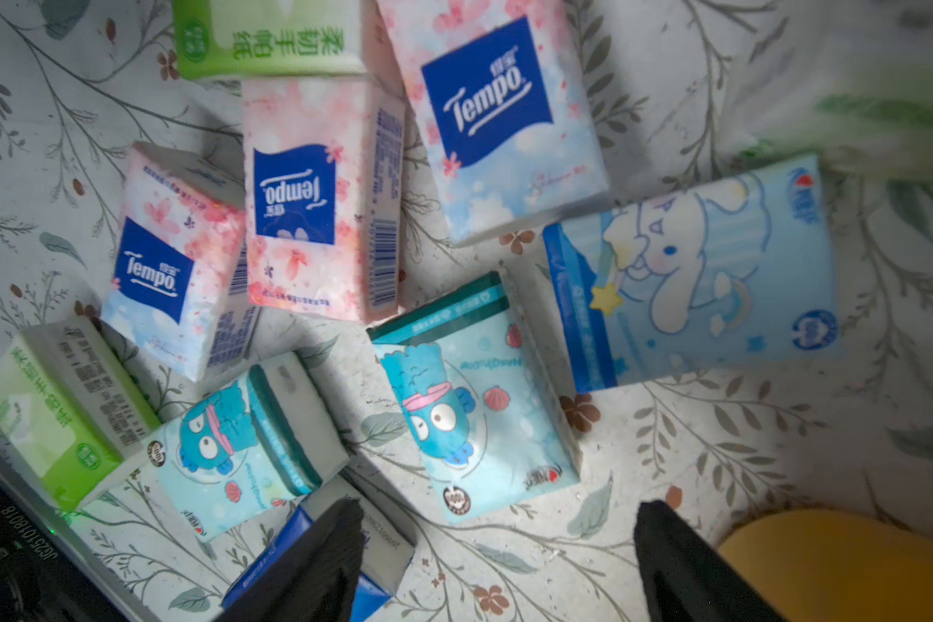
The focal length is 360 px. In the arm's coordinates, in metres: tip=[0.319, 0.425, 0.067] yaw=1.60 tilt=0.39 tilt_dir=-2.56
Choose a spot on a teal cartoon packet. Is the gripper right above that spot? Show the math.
Teal cartoon packet: at (459, 359)
Spot straight below the gripper: (524, 456)
Error right in the picture ≈ -0.022 m
Error up in the picture ≈ 0.031 m
Picture right, in the arm's axes = (cos(yaw), sin(yaw)) = (cos(1.60), sin(1.60)) = (-0.029, 1.000)
Picture up, in the arm's axes = (-sin(yaw), cos(yaw)) = (-1.000, -0.029)
Move = error right * picture right + error up * picture up = -0.022 * (-0.029, 1.000) + 0.031 * (-1.000, -0.029) = (-0.030, -0.023) m
New position = tip + move = (0.319, 0.425) + (-0.030, -0.023) = (0.289, 0.402) m
Length of the move = sqrt((-0.030)^2 + (-0.023)^2) = 0.038 m
Lined up (within 0.02 m)? 0.038 >= 0.02, so no
